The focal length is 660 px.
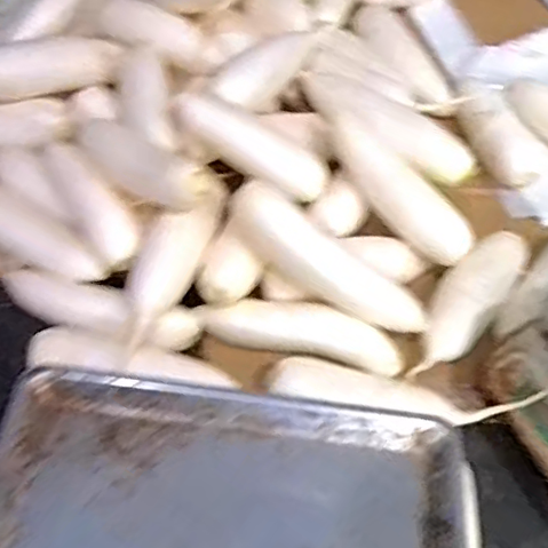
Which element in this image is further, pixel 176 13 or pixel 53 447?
pixel 176 13

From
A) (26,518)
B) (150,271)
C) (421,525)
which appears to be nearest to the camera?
(26,518)

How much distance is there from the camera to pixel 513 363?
597mm

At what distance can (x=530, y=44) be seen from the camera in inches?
35.35

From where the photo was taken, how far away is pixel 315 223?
669 mm

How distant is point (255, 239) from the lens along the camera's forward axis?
0.642m

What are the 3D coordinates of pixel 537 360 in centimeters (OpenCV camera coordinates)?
(23.1, 7.7, 59.6)

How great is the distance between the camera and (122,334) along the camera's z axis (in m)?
0.581

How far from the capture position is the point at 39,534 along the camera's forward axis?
0.418m

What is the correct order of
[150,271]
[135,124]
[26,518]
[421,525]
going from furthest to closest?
[135,124]
[150,271]
[421,525]
[26,518]

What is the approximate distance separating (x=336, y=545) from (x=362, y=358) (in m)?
0.242

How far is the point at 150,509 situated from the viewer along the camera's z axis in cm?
44.7

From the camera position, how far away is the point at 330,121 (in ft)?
2.351

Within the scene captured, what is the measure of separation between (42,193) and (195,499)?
35.8 cm

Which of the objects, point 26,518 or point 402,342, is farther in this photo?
point 402,342

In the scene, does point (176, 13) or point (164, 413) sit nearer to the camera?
point (164, 413)

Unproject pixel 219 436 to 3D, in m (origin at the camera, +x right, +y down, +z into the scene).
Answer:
(-0.041, 0.121, 0.485)

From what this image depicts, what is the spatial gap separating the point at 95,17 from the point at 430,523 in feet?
2.133

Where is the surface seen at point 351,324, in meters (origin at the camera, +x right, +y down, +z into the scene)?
(0.078, 0.051, 0.669)

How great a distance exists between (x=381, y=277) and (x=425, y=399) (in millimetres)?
136

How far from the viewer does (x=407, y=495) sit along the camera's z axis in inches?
19.07

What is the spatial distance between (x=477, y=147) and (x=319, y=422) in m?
0.433

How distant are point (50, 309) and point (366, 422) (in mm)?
292
